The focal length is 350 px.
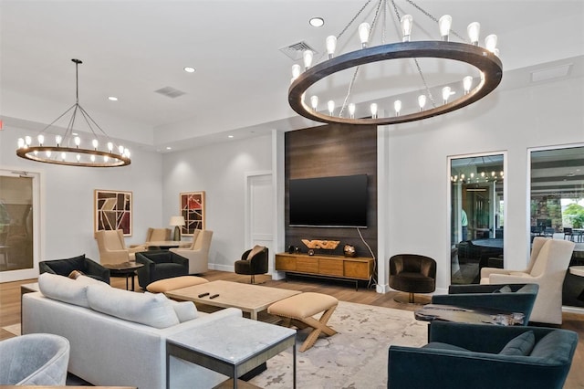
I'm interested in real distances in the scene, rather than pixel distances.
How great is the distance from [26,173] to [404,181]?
298 inches

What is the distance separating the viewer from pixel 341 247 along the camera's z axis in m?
6.55

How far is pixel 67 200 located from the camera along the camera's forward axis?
25.5 ft

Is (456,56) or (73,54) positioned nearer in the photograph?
(456,56)

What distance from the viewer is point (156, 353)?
2.18 m

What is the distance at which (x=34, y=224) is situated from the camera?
728cm

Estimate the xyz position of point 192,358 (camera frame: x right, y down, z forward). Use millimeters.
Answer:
(-586, 970, 2045)

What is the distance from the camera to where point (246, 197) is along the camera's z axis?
7875 mm

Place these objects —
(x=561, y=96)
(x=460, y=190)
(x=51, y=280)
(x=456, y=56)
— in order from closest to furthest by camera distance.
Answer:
(x=456, y=56)
(x=51, y=280)
(x=561, y=96)
(x=460, y=190)

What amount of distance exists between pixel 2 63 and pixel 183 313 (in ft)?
16.7

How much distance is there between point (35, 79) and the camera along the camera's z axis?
5688 millimetres

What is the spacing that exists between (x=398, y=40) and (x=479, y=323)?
137 inches

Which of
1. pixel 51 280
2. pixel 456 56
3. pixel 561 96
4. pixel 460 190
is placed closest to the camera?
pixel 456 56

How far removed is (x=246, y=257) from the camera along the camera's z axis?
694 cm

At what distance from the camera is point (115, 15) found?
3852mm

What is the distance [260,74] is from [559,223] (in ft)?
15.9

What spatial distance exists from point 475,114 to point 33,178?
28.2ft

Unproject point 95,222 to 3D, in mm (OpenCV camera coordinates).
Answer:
(-4670, 661, 8203)

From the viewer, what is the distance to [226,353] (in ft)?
6.37

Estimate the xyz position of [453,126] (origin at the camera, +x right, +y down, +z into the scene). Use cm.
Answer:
(260, -109, 554)

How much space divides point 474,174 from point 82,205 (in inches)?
321

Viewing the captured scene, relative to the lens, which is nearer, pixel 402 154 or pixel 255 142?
pixel 402 154
